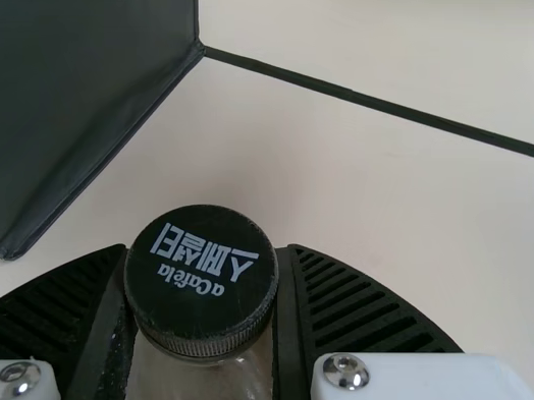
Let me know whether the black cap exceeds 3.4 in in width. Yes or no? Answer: no
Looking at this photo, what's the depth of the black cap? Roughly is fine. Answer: about 4 in
